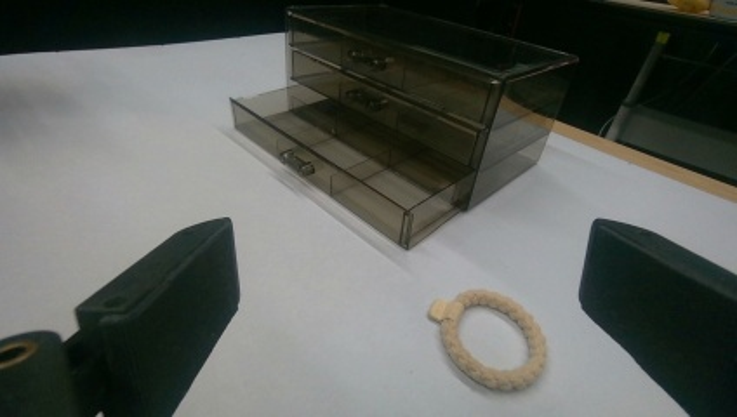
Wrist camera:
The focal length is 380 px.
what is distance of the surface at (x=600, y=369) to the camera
0.193 m
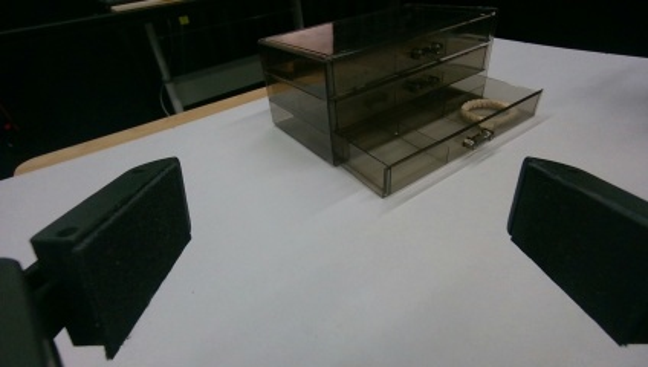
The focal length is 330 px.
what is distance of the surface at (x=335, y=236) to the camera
0.257 m
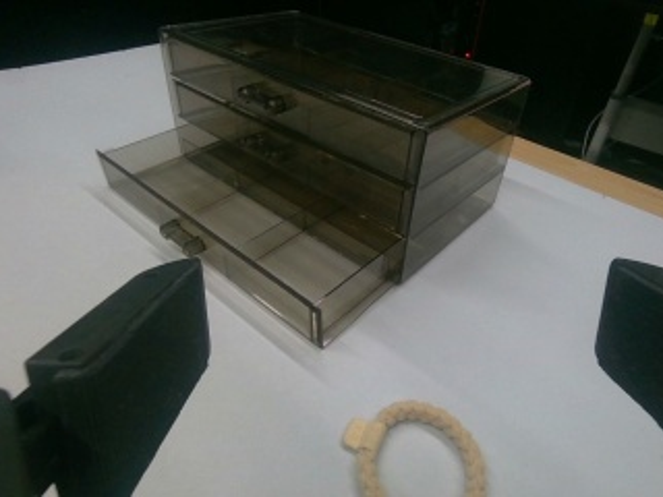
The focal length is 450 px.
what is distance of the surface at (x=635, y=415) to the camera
0.213 m
